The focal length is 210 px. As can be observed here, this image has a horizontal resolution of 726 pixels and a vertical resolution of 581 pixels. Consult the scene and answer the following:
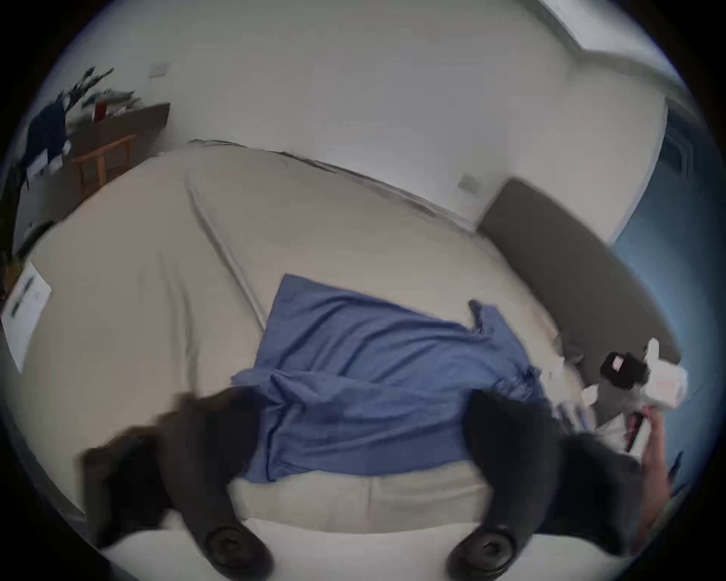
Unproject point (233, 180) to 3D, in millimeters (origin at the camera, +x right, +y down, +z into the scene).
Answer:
(-444, -378, 583)

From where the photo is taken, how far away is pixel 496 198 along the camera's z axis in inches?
49.23

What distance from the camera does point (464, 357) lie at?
15.87 inches

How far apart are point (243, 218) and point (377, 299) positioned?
1.246ft

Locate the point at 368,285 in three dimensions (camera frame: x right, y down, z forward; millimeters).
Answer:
(11, -13, 464)

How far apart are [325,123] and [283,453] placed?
51.28 inches

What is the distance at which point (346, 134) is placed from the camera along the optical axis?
966 millimetres

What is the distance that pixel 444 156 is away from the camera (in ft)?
3.510

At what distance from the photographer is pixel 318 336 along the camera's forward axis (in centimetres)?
32.8

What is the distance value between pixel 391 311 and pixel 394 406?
196 mm

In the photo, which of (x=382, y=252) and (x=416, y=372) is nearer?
(x=416, y=372)

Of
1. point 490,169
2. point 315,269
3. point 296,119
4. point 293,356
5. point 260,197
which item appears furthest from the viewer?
point 490,169

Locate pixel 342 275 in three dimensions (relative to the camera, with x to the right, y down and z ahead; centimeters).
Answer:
(-4.5, -3.3, 45.4)

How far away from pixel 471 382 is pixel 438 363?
0.085 m

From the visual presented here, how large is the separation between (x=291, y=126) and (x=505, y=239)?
1.429m

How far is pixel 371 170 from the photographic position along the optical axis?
44.47 inches

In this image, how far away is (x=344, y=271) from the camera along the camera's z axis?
18.29 inches

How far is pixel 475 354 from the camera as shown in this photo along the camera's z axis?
1.359 ft

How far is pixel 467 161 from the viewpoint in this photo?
108.8 centimetres

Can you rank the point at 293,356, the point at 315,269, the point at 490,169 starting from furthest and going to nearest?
the point at 490,169 → the point at 315,269 → the point at 293,356

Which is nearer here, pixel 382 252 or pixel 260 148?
pixel 382 252

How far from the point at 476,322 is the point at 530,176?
144.4 cm

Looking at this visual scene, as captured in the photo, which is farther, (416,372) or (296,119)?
(296,119)
